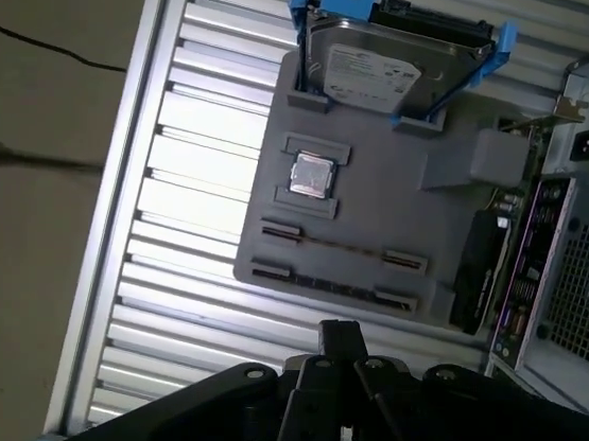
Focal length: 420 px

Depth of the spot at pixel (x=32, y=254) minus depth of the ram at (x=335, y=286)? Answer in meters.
0.839 metres, approximately.

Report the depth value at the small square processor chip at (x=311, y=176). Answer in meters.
Estimated at 0.354 metres.

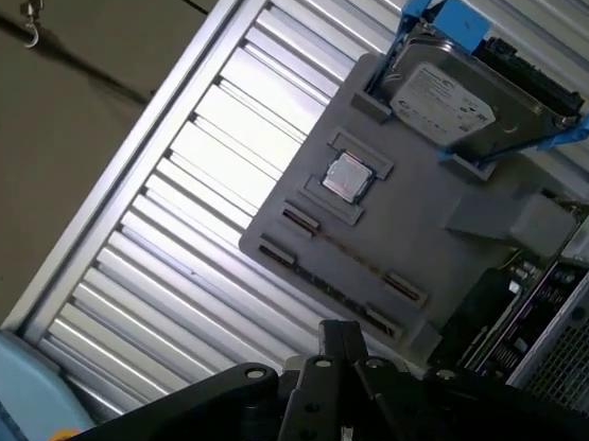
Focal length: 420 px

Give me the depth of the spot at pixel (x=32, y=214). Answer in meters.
Roughly 1.169 metres from the viewpoint.

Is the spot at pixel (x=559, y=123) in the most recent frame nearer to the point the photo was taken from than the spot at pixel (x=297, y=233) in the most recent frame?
Yep

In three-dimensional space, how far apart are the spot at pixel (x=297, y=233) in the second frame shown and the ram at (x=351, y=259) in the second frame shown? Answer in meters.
roughly 0.053 metres

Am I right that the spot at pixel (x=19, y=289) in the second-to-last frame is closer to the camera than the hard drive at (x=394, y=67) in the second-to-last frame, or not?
Nope

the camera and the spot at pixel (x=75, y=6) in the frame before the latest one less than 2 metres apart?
Yep

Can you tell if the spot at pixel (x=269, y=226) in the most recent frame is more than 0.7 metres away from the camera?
Nope

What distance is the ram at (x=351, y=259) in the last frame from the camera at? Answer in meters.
Depth: 0.367 metres.

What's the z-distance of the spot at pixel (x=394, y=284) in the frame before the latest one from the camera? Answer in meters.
I'd say 0.366 metres.

